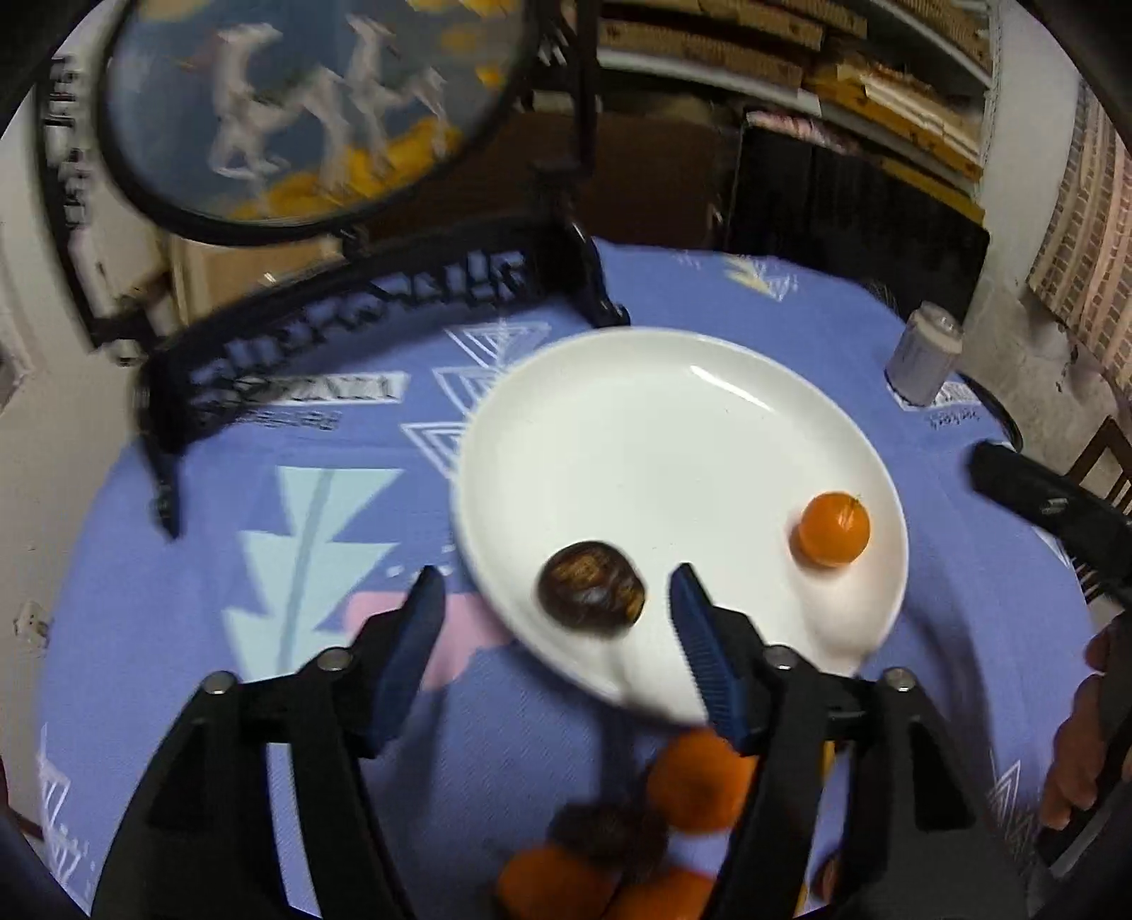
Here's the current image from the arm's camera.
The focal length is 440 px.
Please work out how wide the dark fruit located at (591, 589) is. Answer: 0.045m
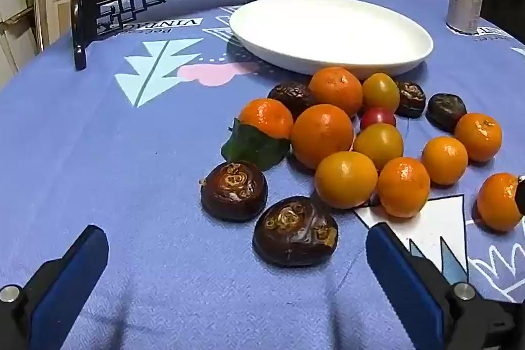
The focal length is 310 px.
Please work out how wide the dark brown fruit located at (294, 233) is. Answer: 0.046m
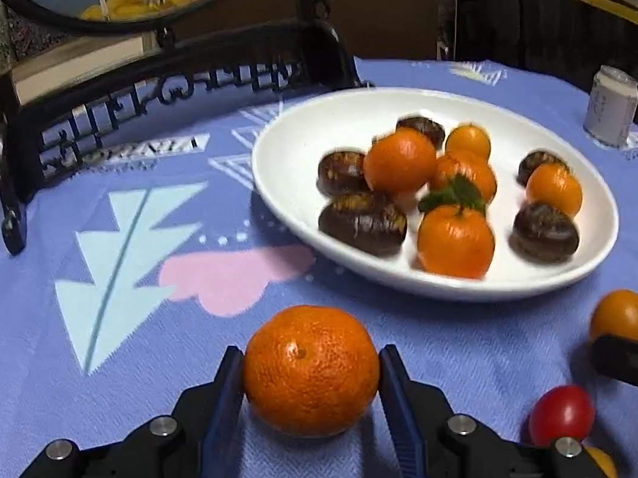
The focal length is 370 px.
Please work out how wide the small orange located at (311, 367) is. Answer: 0.043m
